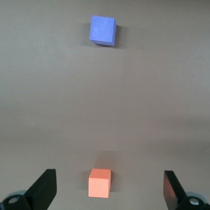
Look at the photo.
1. Quick check: width of the orange block near column 107, row 178, in centimeters? Return JSON.
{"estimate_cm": 6.5}
2. Looking at this photo, what's the depth of the orange block near column 107, row 178, in centimeters? Return JSON.
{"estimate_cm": 54.7}
